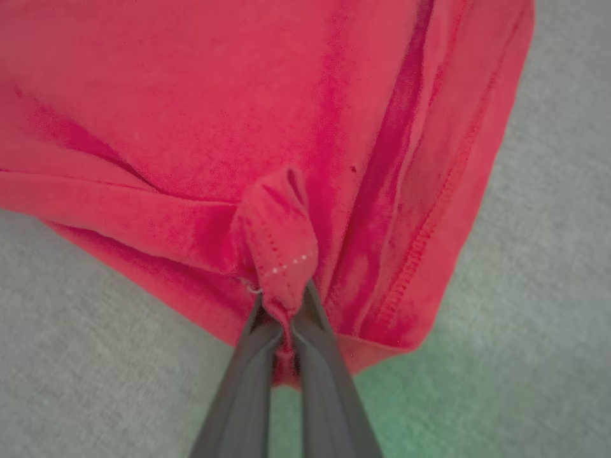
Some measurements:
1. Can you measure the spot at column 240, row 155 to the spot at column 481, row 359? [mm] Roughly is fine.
Approximately 113 millimeters
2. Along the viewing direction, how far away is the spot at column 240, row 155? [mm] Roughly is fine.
Approximately 114 millimeters
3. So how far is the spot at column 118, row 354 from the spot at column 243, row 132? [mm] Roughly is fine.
Approximately 95 millimeters
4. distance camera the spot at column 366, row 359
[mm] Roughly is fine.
Approximately 101 millimeters
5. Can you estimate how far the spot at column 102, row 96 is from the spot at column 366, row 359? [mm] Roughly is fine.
Approximately 142 millimeters
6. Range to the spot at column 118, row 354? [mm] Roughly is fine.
Approximately 109 millimeters
